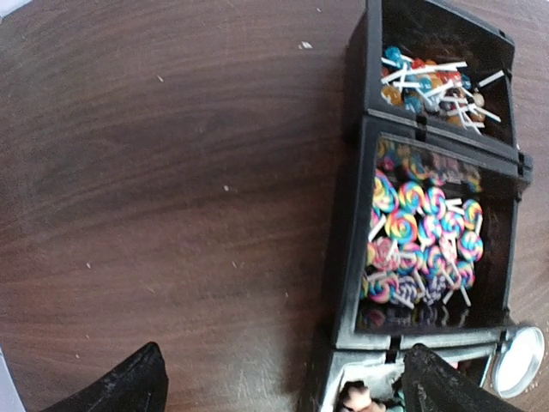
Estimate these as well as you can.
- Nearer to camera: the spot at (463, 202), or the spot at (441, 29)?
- The spot at (441, 29)
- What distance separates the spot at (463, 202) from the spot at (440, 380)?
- 204 millimetres
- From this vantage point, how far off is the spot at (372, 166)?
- 140 millimetres
